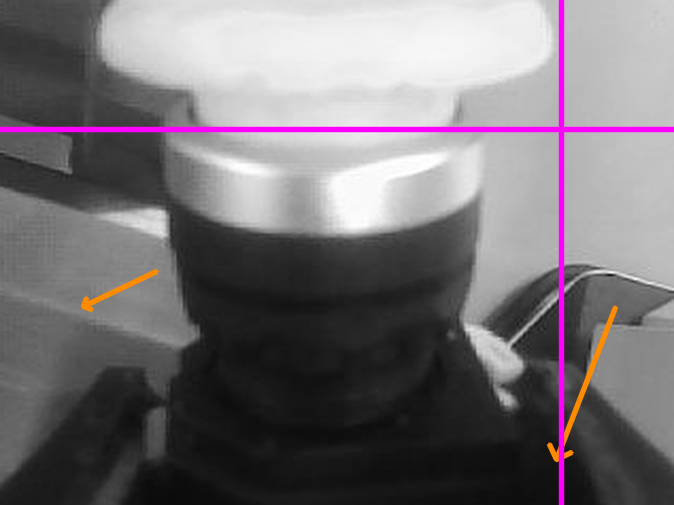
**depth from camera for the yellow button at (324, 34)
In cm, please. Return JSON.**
{"value_cm": 7.9}

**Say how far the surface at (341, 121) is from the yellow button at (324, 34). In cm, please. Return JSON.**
{"value_cm": 1.0}

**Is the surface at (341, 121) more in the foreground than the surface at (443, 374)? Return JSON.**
{"value": true}

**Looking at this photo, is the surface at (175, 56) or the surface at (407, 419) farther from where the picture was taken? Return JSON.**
{"value": "surface at (407, 419)"}

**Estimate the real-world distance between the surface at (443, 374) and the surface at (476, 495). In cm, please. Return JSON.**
{"value_cm": 1.4}

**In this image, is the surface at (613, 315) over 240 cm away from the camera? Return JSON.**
{"value": false}

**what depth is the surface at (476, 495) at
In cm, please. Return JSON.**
{"value_cm": 10.5}

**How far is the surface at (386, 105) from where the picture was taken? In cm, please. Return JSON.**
{"value_cm": 8.7}

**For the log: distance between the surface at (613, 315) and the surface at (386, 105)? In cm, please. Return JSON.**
{"value_cm": 97.8}

